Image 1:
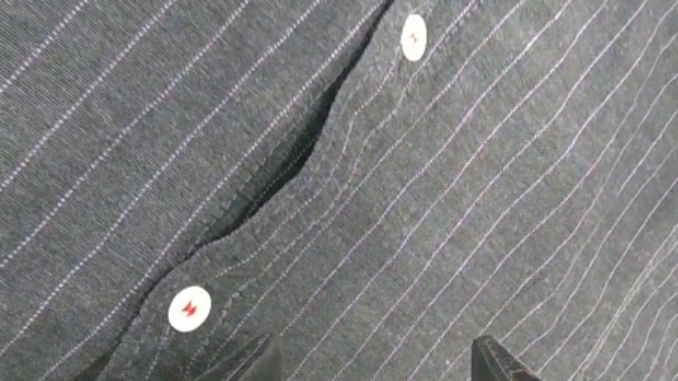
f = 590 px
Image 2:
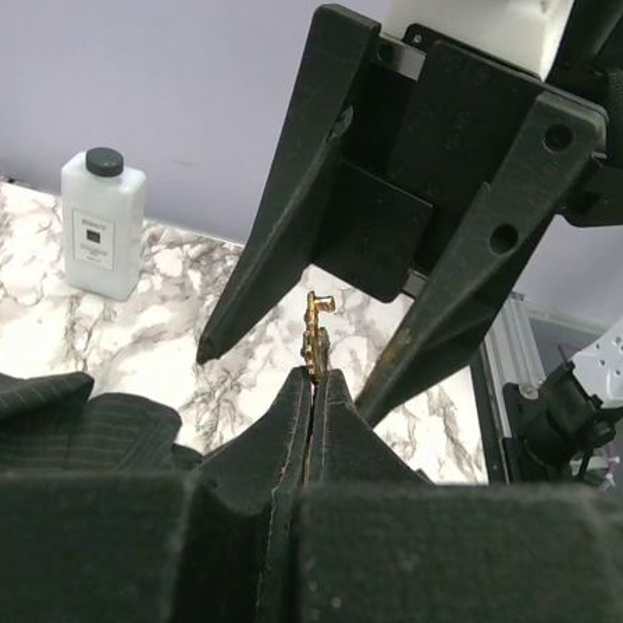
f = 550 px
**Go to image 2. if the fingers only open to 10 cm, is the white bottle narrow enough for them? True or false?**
true

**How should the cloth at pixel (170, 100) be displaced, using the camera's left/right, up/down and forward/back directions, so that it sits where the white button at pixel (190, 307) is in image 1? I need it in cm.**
right: 0.1, down: 4.8 and forward: 1.0

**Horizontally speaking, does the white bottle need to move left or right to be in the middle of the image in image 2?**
right

